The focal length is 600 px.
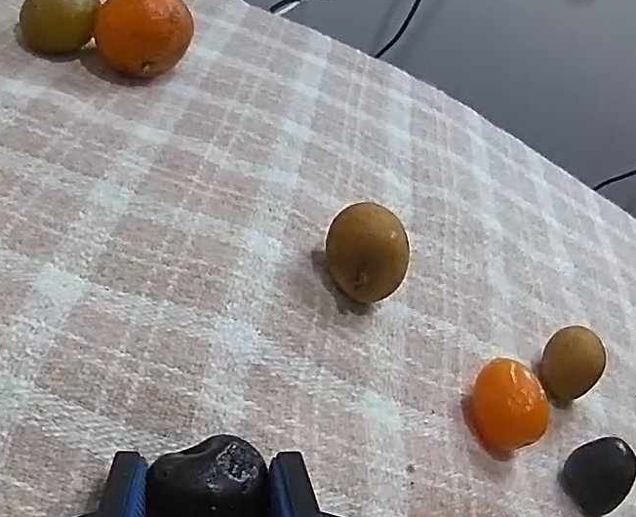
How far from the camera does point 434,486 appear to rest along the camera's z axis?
0.497 ft

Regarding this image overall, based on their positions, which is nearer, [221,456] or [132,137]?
[221,456]

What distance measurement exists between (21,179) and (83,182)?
19mm

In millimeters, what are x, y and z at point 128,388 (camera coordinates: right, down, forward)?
(-43, 30, 129)

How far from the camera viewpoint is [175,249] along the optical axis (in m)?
0.167

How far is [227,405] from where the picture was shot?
0.139m

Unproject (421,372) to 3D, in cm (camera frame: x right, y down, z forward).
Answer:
(3.3, 3.4, 18.2)

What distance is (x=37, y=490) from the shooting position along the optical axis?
10.3 centimetres

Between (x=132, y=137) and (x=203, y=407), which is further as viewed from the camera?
(x=132, y=137)

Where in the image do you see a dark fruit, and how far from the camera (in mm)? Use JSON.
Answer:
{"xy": [209, 509], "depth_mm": 103}

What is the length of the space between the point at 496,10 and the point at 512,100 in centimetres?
8.5

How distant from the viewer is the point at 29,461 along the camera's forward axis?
0.348ft

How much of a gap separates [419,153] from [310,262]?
0.368 feet

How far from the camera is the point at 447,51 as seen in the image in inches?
18.89

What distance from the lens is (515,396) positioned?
0.560ft

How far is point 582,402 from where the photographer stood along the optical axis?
0.214 metres

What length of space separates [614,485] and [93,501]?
6.07 inches
